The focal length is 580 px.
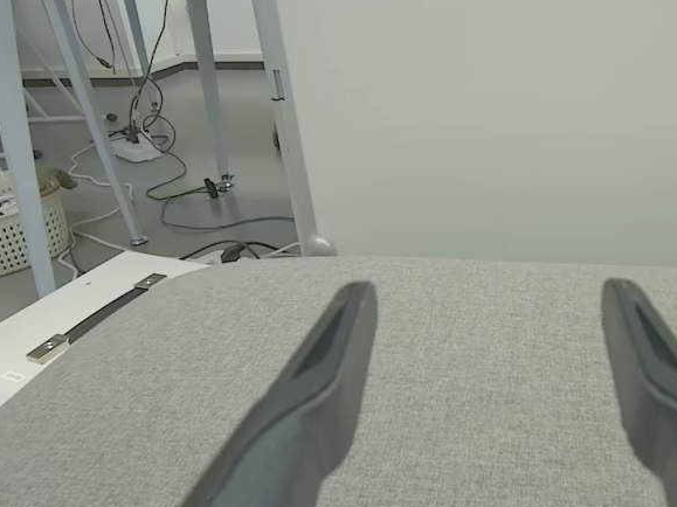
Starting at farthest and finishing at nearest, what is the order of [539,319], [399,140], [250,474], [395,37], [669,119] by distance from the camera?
[399,140] → [395,37] → [669,119] → [539,319] → [250,474]

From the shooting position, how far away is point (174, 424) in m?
0.320

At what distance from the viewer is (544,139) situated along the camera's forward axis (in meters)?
0.582

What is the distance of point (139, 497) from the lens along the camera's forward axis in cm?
28.1

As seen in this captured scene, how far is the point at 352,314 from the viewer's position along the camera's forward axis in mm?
96

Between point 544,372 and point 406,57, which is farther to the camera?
point 406,57

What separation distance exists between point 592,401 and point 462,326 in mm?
98

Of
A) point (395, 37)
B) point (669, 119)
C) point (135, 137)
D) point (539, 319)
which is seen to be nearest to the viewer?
point (539, 319)

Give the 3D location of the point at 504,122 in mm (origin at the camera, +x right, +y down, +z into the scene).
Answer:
(177, -142, 592)

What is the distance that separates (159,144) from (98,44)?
0.808 meters

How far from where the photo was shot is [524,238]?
650mm

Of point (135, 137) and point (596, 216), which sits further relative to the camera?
point (135, 137)

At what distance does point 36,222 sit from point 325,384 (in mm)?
1119

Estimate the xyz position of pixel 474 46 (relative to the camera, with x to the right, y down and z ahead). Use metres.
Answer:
(0.137, -0.212, 0.567)

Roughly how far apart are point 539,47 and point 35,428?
0.508 m

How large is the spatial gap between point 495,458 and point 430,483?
3.1 cm

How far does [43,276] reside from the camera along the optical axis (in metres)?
1.118

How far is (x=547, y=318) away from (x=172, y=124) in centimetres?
217.3

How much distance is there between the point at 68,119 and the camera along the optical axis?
8.268 ft

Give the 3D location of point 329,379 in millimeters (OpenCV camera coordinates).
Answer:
(-1, 18, 82)

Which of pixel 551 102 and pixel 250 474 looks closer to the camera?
pixel 250 474

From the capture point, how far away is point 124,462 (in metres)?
0.304

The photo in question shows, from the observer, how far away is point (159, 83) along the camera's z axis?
2.892 metres
